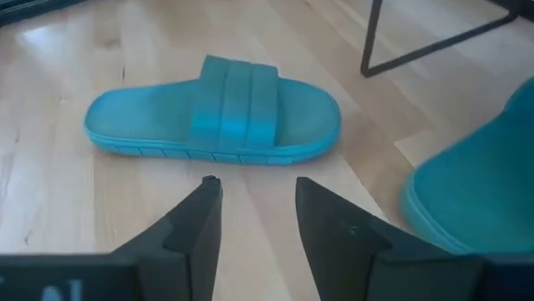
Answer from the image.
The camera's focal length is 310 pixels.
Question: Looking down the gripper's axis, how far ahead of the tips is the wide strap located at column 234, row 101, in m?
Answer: 0.161 m

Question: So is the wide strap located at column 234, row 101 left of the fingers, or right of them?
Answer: Left

